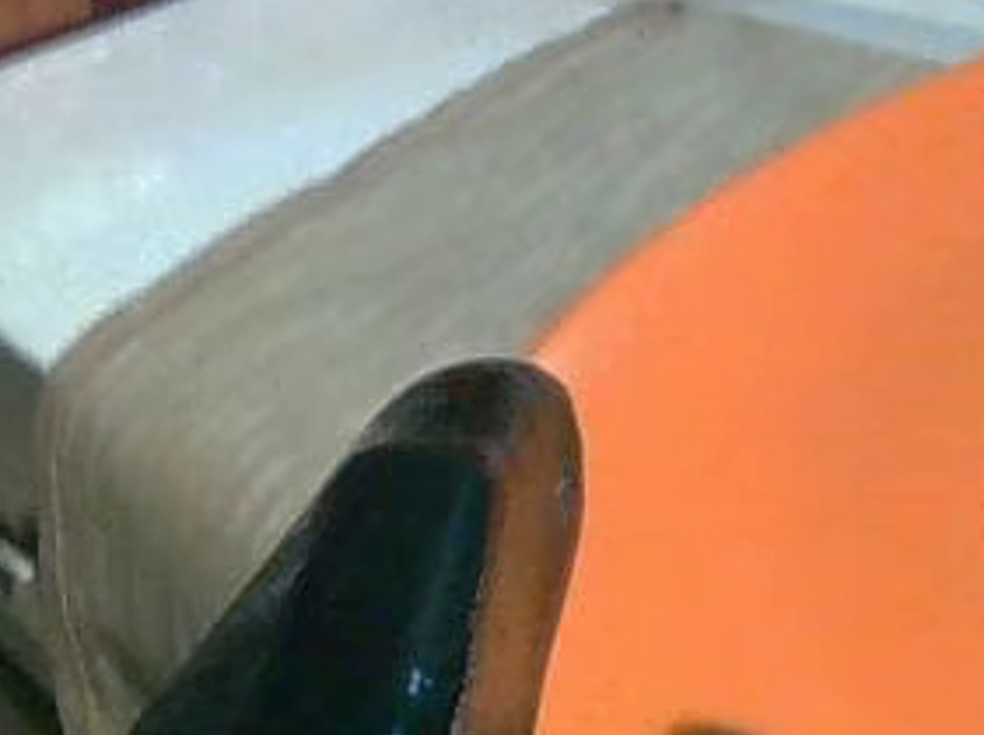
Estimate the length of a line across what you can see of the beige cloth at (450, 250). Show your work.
Real size ≈ 18.5 cm
Edges: (42, 604), (723, 15)
Size in the image = √((723 - 42)² + (604 - 15)²) = 900 px
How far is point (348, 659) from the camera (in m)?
0.065
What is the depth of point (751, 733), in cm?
15.8
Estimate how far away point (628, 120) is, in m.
0.292
